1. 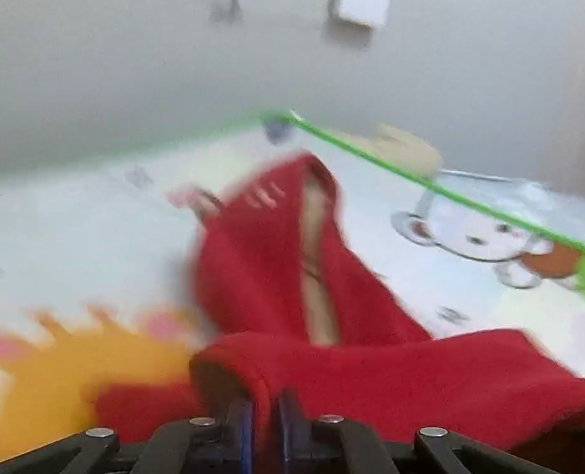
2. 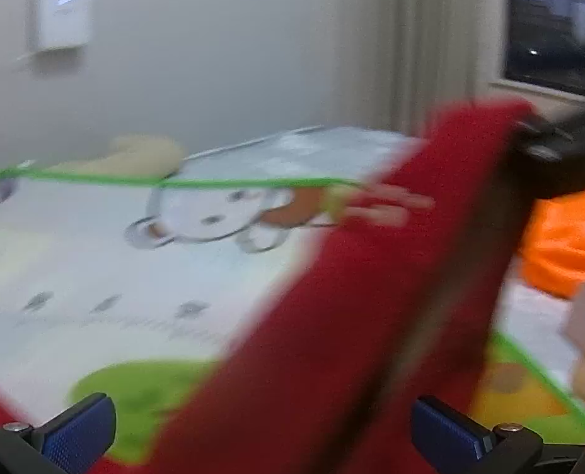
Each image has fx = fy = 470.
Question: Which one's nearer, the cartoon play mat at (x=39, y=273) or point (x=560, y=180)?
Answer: point (x=560, y=180)

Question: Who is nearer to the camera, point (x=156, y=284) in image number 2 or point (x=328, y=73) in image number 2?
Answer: point (x=156, y=284) in image number 2

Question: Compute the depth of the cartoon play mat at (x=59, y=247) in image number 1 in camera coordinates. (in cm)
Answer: 51.4 cm

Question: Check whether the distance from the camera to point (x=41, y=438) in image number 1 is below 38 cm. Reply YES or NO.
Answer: YES

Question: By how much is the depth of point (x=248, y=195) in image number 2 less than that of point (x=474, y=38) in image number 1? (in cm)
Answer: 48.0 cm

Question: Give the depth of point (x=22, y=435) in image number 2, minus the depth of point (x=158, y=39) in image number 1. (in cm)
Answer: -72.1 cm

